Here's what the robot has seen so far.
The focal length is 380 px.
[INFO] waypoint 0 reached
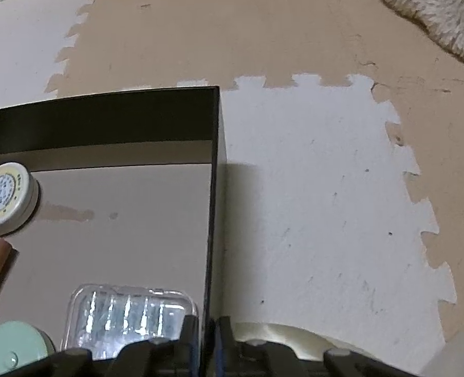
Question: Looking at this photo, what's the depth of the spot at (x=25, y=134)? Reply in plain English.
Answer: The depth of the spot at (x=25, y=134) is 9 inches.

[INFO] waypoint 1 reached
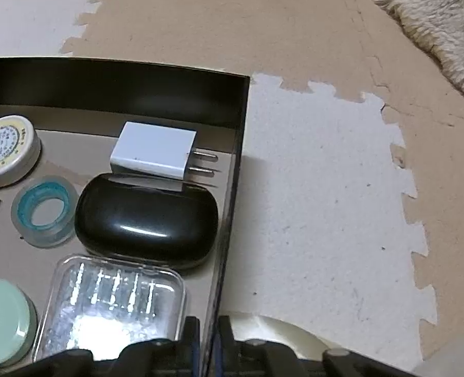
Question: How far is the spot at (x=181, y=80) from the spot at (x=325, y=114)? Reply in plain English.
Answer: Measured in 3D, the distance from the spot at (x=181, y=80) to the spot at (x=325, y=114) is 5 inches.

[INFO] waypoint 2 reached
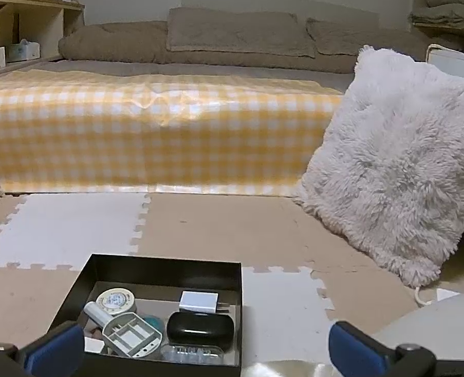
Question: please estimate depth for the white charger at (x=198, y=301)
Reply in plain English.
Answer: From where the picture was taken, the white charger at (x=198, y=301) is about 19 inches away.

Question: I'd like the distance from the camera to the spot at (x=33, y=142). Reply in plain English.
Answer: The image puts the spot at (x=33, y=142) at a depth of 30 inches.

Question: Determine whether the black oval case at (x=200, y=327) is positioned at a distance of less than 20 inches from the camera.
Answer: Yes

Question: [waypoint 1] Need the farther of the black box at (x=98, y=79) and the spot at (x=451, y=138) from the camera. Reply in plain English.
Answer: Measured from the camera, the farther of the black box at (x=98, y=79) and the spot at (x=451, y=138) is the spot at (x=451, y=138).

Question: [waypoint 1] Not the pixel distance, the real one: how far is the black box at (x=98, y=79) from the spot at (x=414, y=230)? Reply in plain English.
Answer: From the black box at (x=98, y=79) to the spot at (x=414, y=230) it is 9 inches.

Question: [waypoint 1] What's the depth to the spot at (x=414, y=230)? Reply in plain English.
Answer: The camera sees the spot at (x=414, y=230) at a depth of 10 inches.

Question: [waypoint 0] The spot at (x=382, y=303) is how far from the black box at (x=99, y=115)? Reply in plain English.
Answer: Going straight from the black box at (x=99, y=115) to the spot at (x=382, y=303) covers 8 inches.

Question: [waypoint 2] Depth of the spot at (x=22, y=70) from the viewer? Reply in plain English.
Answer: The z-distance from the camera to the spot at (x=22, y=70) is 50 inches.

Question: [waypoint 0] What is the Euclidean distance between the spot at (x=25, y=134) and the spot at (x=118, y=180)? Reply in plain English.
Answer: The distance of the spot at (x=25, y=134) from the spot at (x=118, y=180) is about 3 inches.

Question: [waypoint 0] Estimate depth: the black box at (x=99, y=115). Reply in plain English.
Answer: The distance from the camera to the black box at (x=99, y=115) is 9 inches.

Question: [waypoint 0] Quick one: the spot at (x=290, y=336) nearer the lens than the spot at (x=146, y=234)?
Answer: Yes

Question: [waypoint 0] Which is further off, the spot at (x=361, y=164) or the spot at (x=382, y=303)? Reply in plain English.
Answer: When the spot at (x=361, y=164) and the spot at (x=382, y=303) are compared by camera distance, the farther is the spot at (x=361, y=164).

